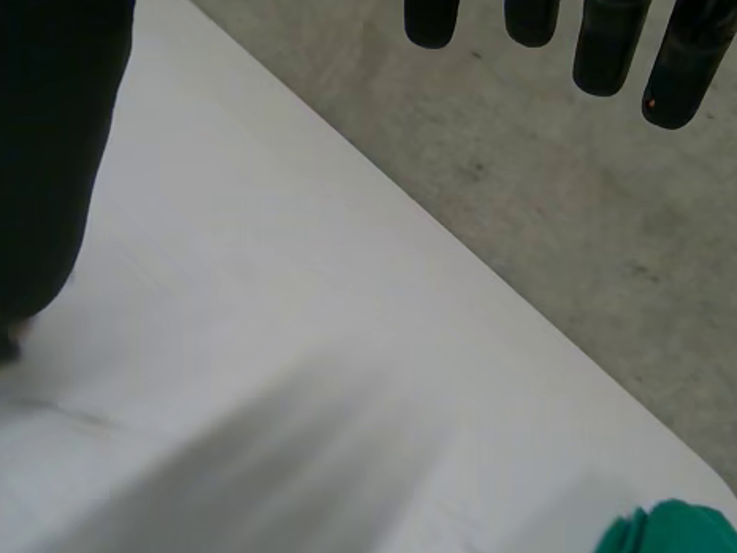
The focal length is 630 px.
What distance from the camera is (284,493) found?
0.959 ft

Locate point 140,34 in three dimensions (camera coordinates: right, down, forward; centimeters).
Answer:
(-21.7, -23.1, 60.3)

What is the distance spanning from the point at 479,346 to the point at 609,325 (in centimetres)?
21.2

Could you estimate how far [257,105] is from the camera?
2.125ft

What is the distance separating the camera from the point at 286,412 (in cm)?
33.2

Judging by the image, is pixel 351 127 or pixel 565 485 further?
pixel 351 127

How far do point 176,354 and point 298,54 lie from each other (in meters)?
0.52

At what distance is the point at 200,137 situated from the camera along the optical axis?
512mm

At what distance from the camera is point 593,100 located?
615 millimetres

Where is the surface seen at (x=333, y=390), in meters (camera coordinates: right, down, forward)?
(-0.020, 0.067, 0.368)

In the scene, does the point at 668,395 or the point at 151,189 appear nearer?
the point at 151,189

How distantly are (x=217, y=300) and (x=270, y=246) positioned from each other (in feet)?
0.29

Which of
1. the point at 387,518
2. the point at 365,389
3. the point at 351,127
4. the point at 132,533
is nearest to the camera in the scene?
the point at 132,533

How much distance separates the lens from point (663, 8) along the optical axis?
56.7cm

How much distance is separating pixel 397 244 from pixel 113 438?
0.36m

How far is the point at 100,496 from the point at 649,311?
1.838 ft

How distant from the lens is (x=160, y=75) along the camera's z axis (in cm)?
55.7

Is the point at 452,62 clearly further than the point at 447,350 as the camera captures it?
Yes

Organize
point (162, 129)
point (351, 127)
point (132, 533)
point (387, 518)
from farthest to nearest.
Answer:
point (351, 127) → point (162, 129) → point (387, 518) → point (132, 533)

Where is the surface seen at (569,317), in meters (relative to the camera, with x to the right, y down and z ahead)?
(0.221, 0.045, 0.675)

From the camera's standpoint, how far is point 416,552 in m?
0.31

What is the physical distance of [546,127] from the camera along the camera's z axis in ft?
2.10

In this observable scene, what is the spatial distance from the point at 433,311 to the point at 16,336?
0.32 metres
